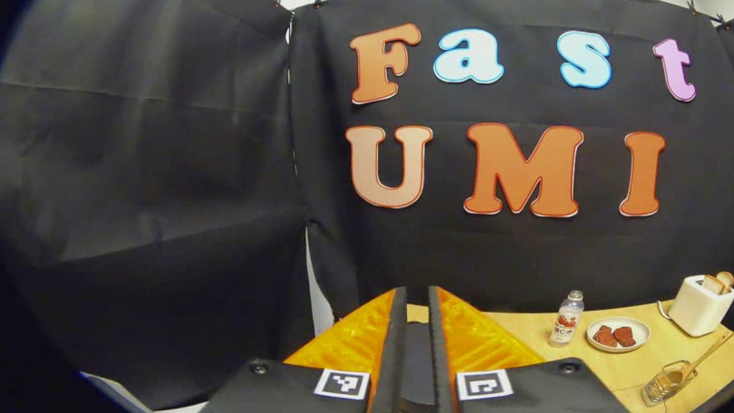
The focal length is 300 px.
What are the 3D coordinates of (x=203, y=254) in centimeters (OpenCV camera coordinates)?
(-45.9, 16.7, 70.9)

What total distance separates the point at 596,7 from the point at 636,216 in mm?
851

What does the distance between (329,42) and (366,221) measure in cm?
80.9

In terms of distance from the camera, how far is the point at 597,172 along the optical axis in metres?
0.664

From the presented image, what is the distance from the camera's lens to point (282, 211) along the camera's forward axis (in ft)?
3.388

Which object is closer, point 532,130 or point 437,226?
point 532,130

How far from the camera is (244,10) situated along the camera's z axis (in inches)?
29.23

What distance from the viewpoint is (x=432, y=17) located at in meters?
0.795

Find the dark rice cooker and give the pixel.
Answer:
(416,380)

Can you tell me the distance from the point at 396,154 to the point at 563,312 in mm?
745

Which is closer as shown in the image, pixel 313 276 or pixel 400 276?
pixel 400 276

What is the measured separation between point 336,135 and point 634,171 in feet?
3.486

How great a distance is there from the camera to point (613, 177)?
0.641 metres

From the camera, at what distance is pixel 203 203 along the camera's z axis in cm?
72.3

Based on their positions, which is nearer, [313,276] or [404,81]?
[404,81]

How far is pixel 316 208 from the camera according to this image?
3.702 feet

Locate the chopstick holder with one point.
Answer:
(662, 383)

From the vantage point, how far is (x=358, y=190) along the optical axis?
3.366 feet

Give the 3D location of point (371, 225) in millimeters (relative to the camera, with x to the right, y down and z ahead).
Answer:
(17, 80, 1040)
